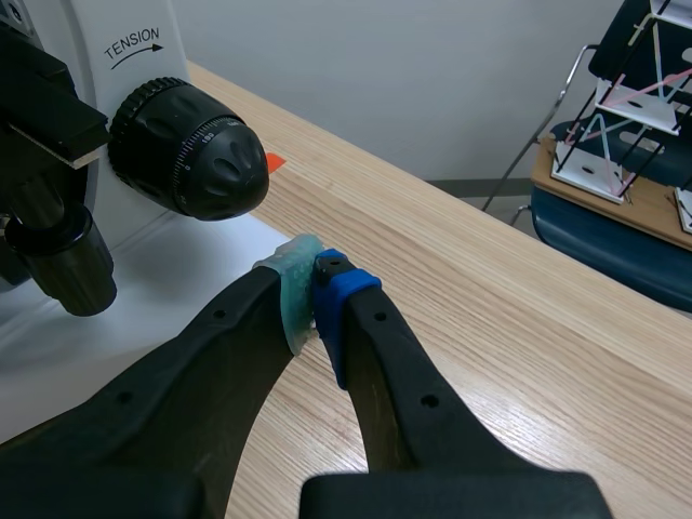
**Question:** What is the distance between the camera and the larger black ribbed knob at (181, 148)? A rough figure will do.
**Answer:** 7 inches

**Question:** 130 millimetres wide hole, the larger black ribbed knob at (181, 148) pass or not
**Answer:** yes

